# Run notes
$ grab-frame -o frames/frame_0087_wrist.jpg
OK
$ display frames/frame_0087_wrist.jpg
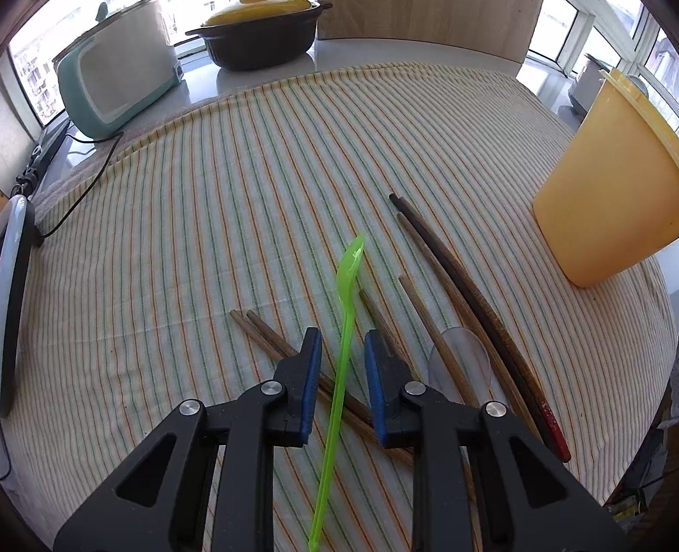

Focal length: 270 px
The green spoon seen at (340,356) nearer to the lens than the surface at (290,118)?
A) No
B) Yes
B)
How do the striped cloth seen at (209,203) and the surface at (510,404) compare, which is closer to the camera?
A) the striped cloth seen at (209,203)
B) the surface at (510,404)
B)
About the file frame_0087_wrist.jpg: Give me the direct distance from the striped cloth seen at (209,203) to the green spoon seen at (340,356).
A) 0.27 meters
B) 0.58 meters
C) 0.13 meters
C)
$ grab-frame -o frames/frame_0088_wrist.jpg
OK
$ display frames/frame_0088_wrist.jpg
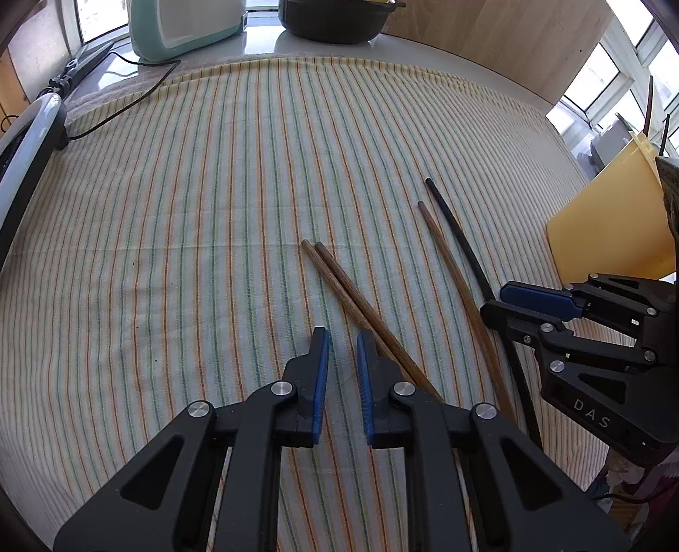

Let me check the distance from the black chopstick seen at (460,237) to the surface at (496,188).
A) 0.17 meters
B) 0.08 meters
B)
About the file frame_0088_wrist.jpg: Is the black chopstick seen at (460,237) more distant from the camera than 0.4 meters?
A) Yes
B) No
B)
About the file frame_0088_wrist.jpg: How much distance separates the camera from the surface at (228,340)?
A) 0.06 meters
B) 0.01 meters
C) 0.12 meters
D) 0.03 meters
C)
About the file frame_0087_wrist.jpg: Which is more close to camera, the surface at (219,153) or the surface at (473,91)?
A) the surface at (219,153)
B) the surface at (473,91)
A)
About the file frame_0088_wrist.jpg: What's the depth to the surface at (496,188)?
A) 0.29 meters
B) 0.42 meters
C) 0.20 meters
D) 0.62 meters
C)
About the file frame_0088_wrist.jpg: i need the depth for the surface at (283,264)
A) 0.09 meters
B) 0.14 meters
B)
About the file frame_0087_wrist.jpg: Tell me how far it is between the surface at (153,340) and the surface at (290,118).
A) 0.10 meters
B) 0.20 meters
B)
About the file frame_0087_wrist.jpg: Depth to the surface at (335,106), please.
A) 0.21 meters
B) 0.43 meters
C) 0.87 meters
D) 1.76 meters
A)
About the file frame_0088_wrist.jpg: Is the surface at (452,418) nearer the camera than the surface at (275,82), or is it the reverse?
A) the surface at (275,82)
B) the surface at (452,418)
B)
